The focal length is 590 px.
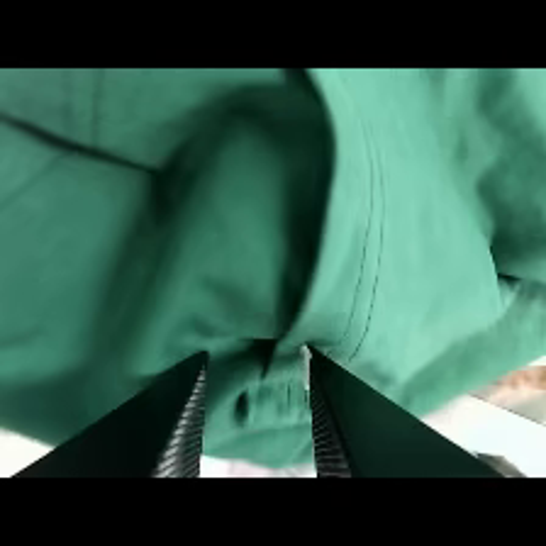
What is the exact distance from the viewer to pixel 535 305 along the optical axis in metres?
0.297

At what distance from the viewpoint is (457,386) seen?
28.9cm

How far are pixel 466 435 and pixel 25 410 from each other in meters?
0.242

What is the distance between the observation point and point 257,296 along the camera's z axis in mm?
144

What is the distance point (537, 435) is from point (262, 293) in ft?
0.955

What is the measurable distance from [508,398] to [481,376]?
0.044m

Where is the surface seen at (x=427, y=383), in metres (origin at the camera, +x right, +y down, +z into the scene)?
(0.082, 0.048, 0.276)

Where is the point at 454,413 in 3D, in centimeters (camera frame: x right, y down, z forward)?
(10.4, 6.8, 30.3)

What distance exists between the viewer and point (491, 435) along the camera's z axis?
330 millimetres

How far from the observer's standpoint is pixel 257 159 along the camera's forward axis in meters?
0.138

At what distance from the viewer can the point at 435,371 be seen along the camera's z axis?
0.277 meters

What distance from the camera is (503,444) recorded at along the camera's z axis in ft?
1.121

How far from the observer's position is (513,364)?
30.5 cm

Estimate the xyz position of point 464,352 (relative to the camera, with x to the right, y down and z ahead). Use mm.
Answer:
(102, 34, 285)

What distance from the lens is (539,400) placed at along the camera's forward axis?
34.6 centimetres
